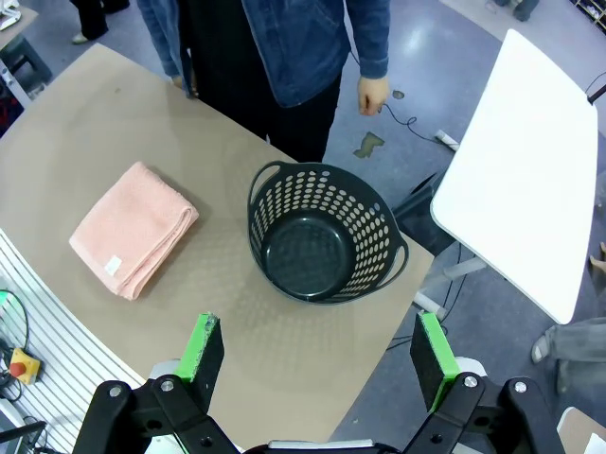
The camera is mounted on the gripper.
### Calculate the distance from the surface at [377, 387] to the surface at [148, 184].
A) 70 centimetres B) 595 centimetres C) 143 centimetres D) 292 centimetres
C

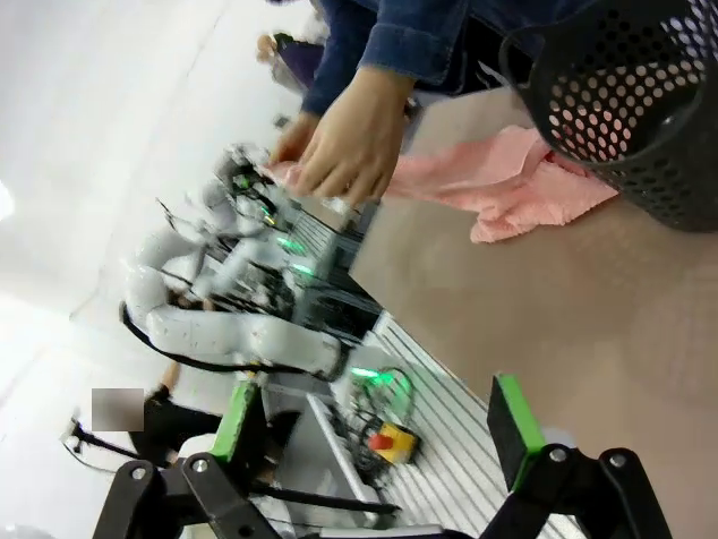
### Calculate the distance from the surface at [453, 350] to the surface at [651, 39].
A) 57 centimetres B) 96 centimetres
A

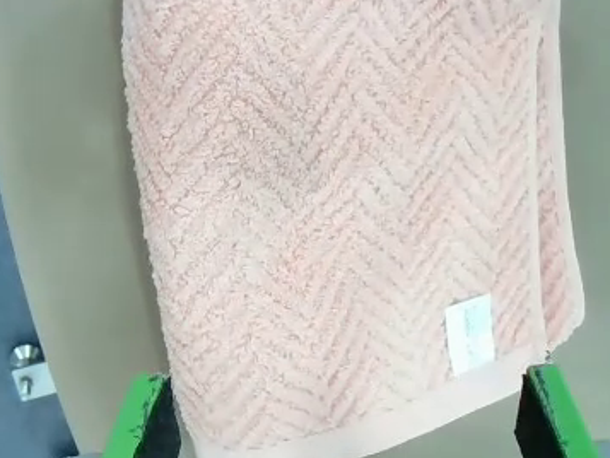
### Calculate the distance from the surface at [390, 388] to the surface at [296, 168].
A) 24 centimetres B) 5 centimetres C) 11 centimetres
C

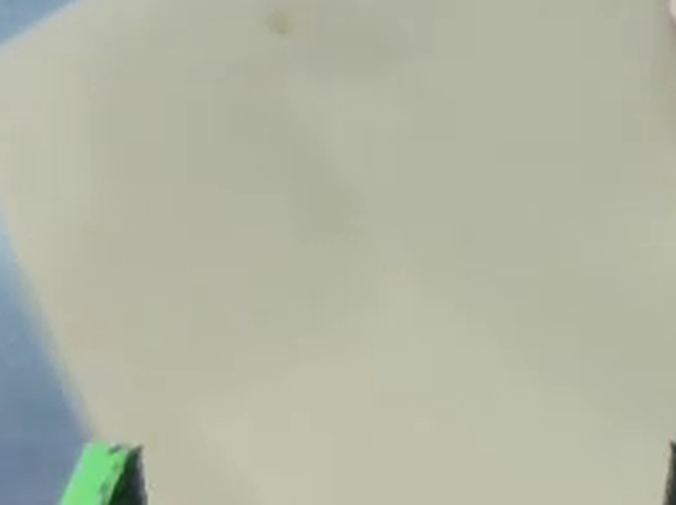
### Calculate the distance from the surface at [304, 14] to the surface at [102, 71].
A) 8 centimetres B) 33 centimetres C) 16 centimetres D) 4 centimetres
C

